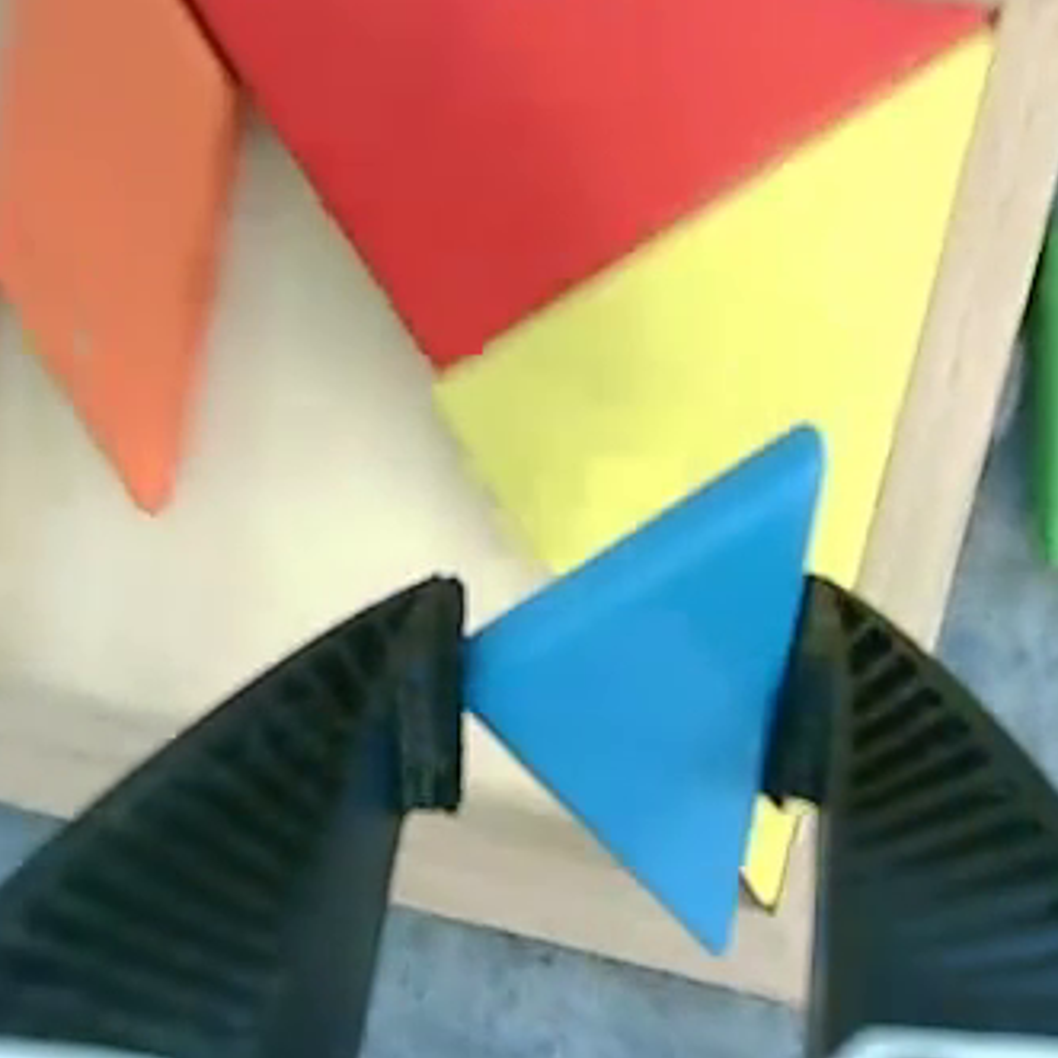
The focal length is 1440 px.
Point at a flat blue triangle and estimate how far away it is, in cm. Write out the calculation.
Position in the image: (656, 679)
Edges: (481, 629), (777, 695)
Apparent size = sqrt((777 - 481)^2 + (695 - 629)^2) = 303 px
True size ≈ 2.4 cm
Depth = focal length * true size / apparent size = 1440 * 2.4 / 303 = 11.4 cm
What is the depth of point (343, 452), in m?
0.166
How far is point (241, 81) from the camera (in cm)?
15.6
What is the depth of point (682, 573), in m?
0.111
